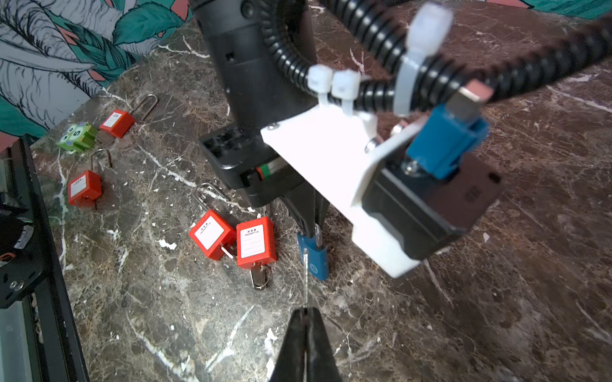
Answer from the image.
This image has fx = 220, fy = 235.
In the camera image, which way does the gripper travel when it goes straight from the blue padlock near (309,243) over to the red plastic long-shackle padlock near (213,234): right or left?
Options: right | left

left

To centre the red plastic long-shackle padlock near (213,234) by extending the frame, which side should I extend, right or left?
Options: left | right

left

